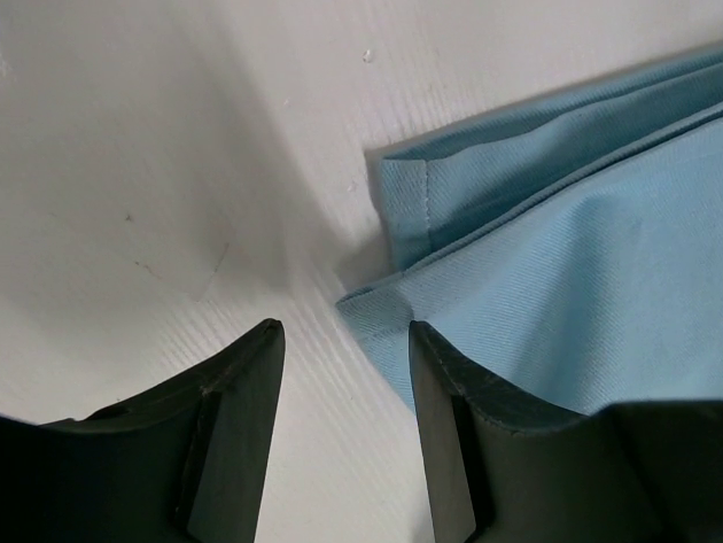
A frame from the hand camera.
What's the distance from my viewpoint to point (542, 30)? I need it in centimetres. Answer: 15 cm.
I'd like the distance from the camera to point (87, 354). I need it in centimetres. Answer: 16 cm.
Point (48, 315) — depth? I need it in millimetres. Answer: 148 mm.
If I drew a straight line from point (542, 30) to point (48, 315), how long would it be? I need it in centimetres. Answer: 19 cm.
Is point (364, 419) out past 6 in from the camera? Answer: Yes.
